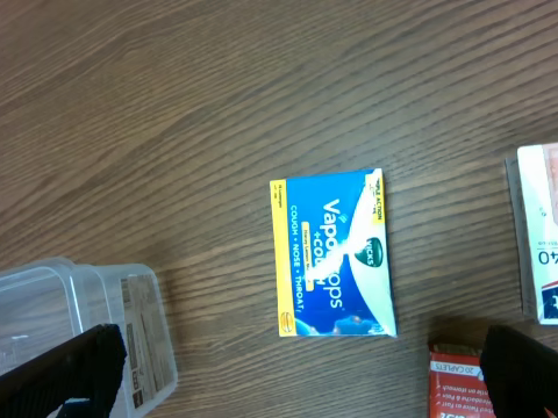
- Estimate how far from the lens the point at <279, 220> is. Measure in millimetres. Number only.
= 273
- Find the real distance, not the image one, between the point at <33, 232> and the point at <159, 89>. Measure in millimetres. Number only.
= 191
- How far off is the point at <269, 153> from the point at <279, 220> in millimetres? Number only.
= 65
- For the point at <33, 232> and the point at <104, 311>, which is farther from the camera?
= point at <33, 232>
